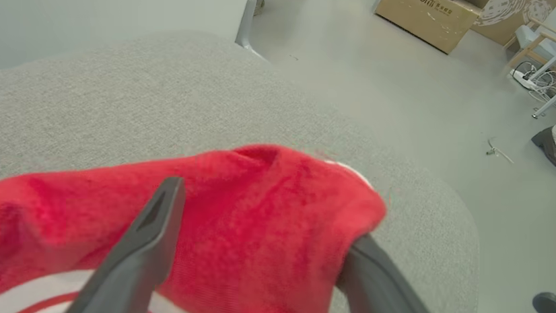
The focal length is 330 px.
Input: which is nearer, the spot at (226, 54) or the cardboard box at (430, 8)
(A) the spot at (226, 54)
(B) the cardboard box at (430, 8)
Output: A
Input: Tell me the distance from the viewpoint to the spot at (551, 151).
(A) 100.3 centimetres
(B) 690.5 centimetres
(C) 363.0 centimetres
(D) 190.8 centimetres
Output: D
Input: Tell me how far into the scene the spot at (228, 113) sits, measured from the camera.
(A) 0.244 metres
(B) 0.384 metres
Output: B
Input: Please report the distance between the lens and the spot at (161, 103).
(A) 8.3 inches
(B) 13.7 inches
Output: B
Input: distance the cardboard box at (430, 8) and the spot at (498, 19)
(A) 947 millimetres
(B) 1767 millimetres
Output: A
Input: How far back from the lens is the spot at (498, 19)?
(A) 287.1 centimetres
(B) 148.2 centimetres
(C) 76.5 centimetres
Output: A
